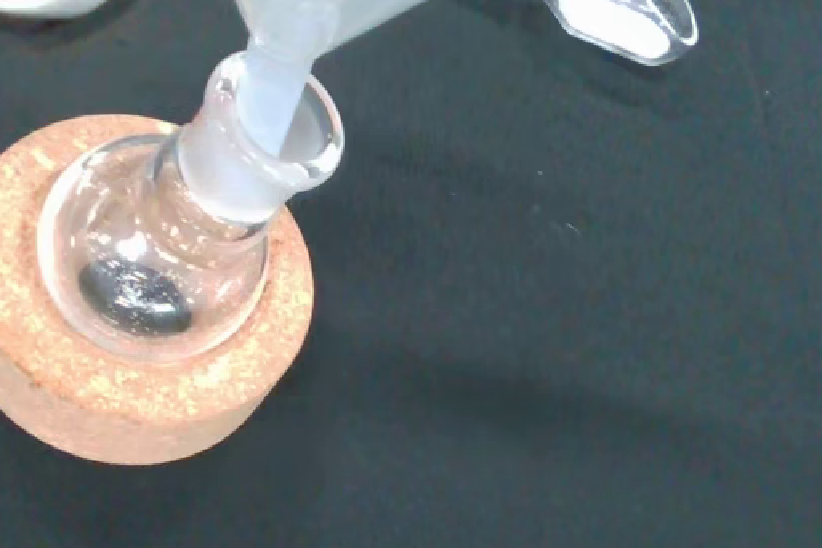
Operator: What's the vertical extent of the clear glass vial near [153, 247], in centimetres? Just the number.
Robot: 9.1
